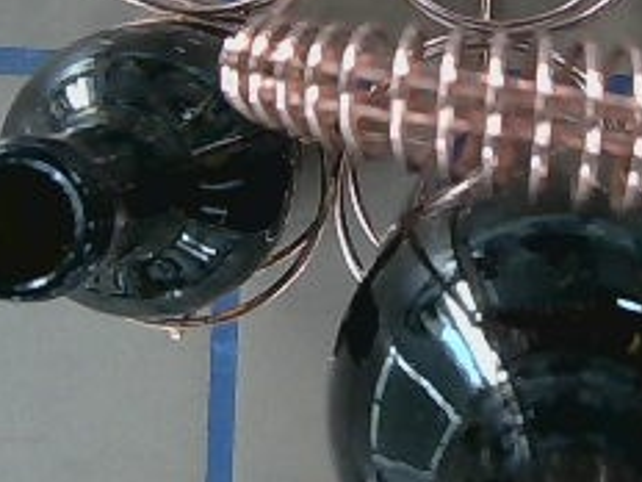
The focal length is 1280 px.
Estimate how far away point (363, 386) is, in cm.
20.2
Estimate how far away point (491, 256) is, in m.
0.203
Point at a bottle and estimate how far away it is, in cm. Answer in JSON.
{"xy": [128, 195], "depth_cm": 23.1}
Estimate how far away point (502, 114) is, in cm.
14.1
